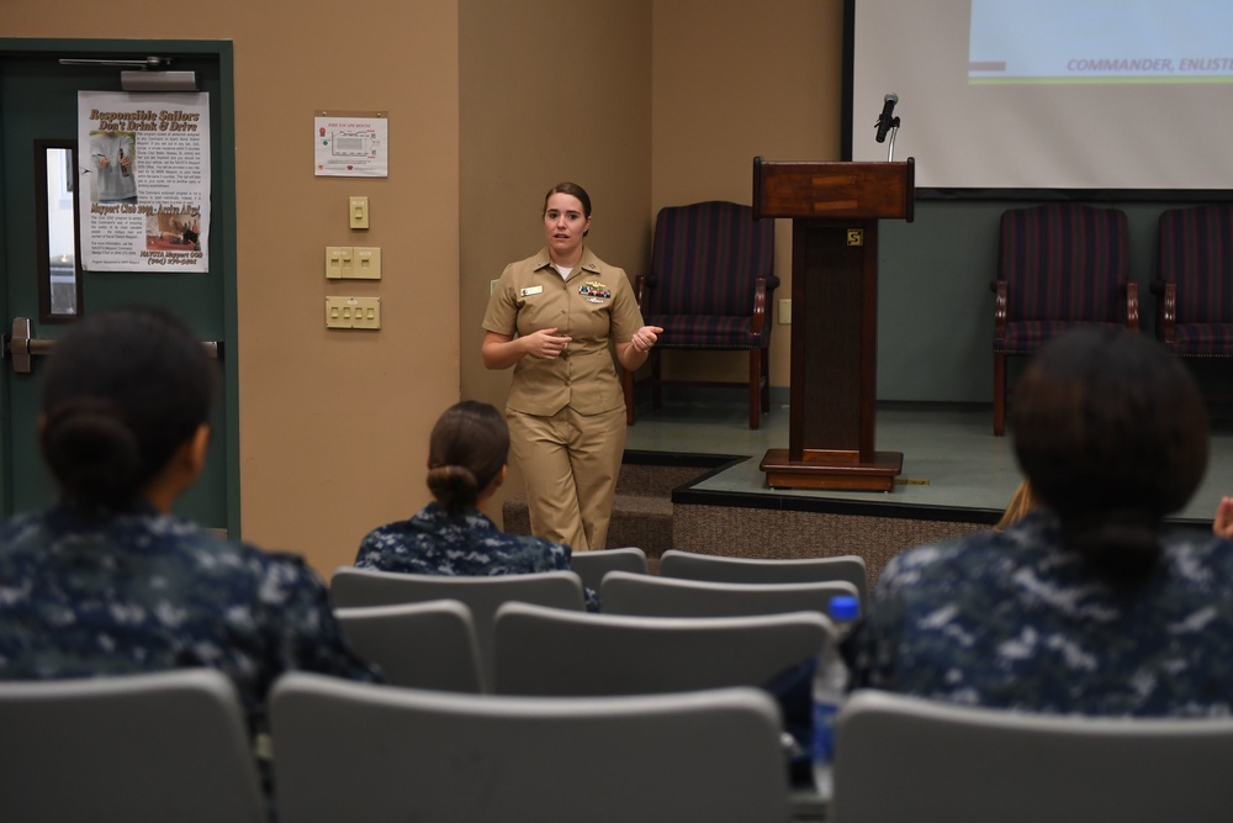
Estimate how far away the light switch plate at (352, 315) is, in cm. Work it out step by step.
Opposite edges: (324, 312), (380, 313)
Real size across the view: about 20.0 cm
Size in pixels = sqrt((380 - 324)^2 + (313 - 312)^2) = 56 px
Focal length: about 1290 px
Depth = focal length * real size / size in pixels = 1290 * 20.0 / 56 = 460.7 cm
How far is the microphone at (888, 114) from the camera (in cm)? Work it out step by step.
Opposite edges: (895, 94), (881, 143)
Real size across the view: about 17.3 cm
Size in pixels = sqrt((895 - 881)^2 + (143 - 94)^2) = 51 px
Depth = focal length * real size / size in pixels = 1290 * 17.3 / 51 = 437.6 cm
